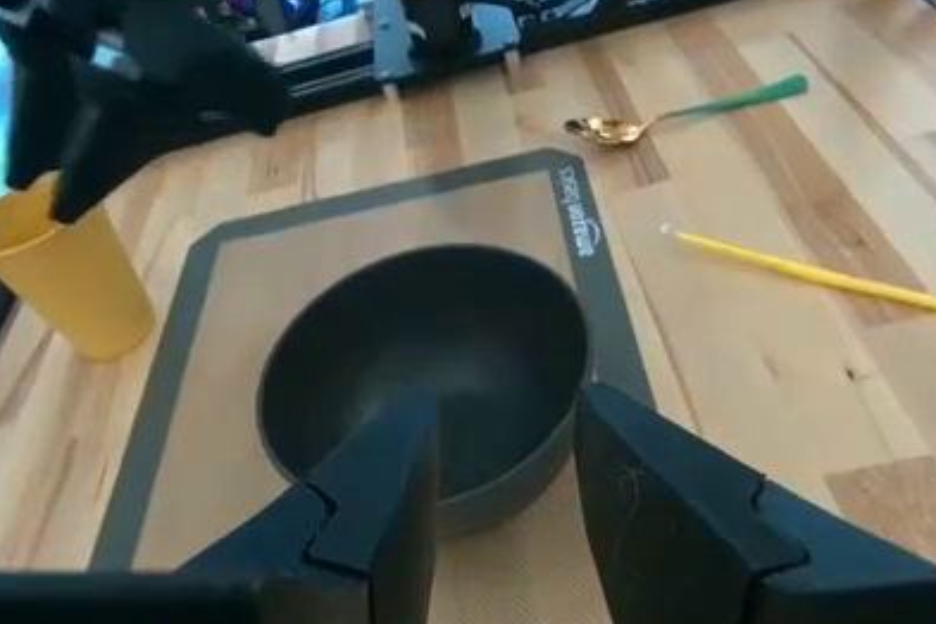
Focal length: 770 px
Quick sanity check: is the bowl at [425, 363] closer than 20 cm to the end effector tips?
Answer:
no
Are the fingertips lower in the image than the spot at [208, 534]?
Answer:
no
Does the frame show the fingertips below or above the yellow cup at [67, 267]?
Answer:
below
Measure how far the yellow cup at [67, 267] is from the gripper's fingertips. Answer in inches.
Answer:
16.7 in
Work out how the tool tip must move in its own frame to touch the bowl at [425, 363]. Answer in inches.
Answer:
0.8 in left, then 4.7 in down, then 10.7 in forward
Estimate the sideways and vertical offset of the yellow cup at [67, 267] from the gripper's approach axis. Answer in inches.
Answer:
9.3 in left, then 3.6 in down
